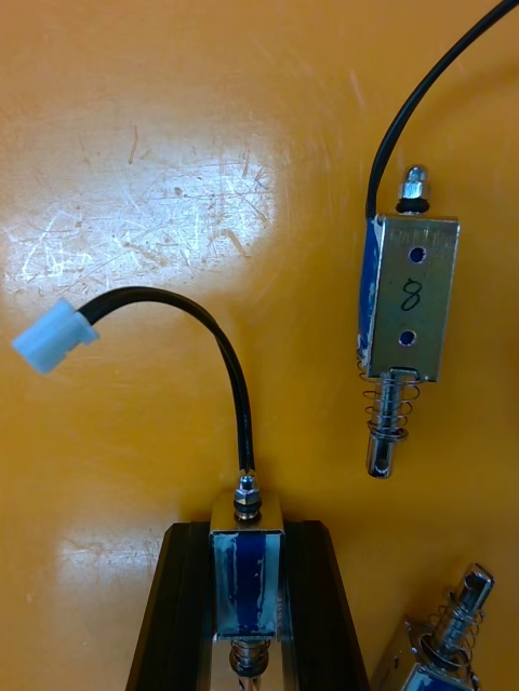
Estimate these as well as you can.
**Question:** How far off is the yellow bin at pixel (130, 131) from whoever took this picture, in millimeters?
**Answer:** 90 mm.

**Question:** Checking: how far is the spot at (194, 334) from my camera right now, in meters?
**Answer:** 0.096 m.

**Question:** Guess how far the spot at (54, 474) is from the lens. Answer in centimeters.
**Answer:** 10.5 cm.

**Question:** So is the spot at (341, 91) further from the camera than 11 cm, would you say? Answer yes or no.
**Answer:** No.

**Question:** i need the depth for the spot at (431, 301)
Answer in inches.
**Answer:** 3.0 in.

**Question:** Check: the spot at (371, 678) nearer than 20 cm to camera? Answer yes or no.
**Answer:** Yes.

